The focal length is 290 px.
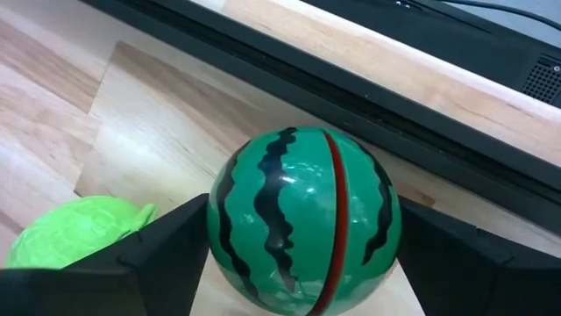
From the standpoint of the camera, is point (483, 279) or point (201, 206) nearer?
point (483, 279)

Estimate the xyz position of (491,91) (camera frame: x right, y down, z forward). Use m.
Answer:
(0.083, -0.026, 0.111)

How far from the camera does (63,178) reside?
0.166 metres

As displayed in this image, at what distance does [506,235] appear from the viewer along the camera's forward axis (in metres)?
0.114

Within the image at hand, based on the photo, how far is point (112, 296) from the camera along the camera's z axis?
1.94 inches

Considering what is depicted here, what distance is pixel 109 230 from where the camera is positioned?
0.115 meters

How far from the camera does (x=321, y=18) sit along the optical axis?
12.7cm

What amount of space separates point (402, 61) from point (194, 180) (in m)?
0.111

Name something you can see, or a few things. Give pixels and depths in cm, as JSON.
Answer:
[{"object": "striped dark green watermelon", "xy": [298, 193], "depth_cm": 7.6}, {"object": "dark frame rail", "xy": [351, 96], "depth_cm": 11.0}]

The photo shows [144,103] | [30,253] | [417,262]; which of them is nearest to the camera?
[417,262]

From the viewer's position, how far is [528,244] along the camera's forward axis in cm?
11.2

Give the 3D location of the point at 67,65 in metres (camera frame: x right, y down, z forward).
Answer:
(-0.121, -0.053, 0.163)

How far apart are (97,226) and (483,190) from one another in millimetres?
151

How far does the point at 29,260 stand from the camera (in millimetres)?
114

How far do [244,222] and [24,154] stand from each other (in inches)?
6.89

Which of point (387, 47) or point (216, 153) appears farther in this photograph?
point (216, 153)

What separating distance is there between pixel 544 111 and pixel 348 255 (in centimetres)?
9.9

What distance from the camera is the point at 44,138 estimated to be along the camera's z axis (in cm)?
16.9
